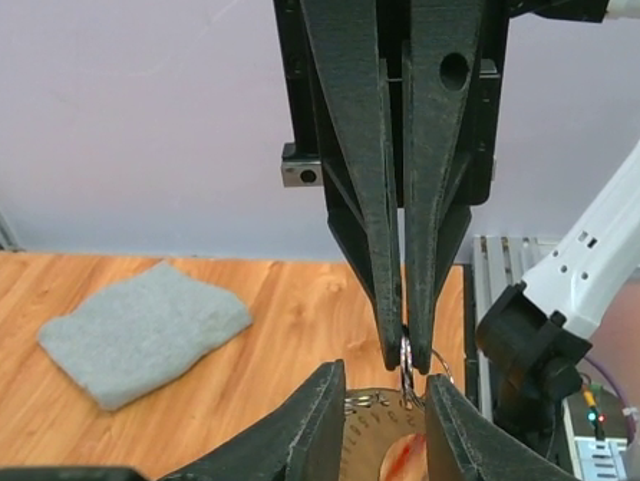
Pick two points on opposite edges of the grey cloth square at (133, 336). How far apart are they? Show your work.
Actual span ≈ 18.8 cm
Endpoints: (70, 375), (215, 286)
Span in the image = √((215 − 70)² + (375 − 286)²) = 170 px
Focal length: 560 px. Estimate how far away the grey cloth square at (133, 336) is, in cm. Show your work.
Depth = focal length × actual span ÷ span in the image = 560 × 18.8 ÷ 170 = 61.9 cm
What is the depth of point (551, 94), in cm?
66.5
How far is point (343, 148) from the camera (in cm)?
15.3
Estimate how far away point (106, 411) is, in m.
0.586
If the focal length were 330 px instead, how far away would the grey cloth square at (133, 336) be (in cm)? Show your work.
Depth = focal length × actual span ÷ span in the image = 330 × 18.8 ÷ 170 = 36.5 cm
